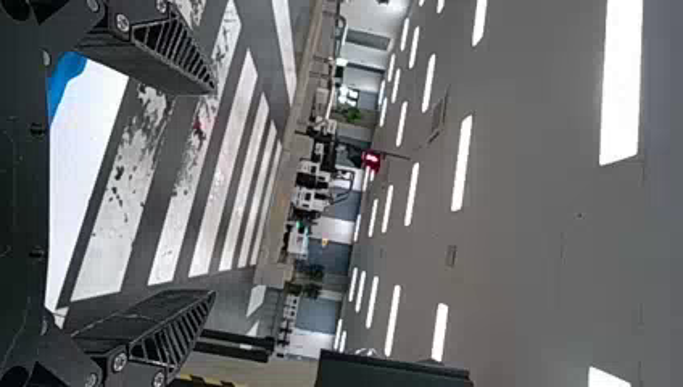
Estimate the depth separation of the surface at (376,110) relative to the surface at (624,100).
Approx. 10.92 m

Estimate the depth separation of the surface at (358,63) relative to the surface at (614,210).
Approx. 10.61 m

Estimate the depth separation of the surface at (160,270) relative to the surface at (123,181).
Approx. 0.63 m

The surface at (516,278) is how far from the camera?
Approx. 2.85 m

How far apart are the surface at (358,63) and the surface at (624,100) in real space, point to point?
Approx. 11.34 m

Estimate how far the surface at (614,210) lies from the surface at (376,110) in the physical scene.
Approx. 11.45 m

